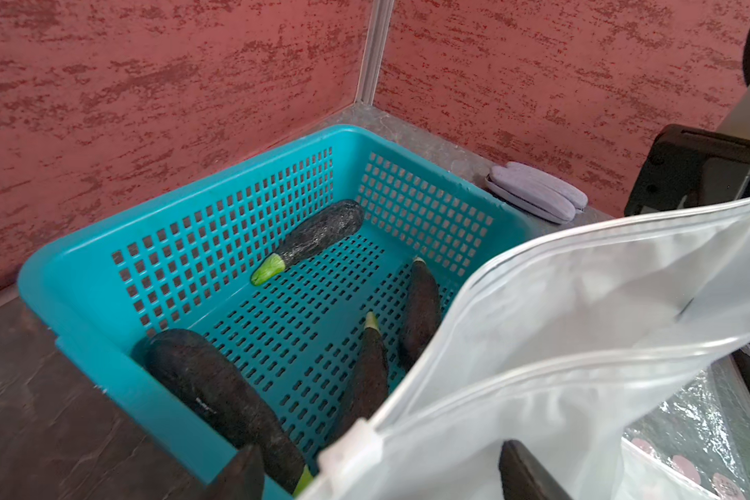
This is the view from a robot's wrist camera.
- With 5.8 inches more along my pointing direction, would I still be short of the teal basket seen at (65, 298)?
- no
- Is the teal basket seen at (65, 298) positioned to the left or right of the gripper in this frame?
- left
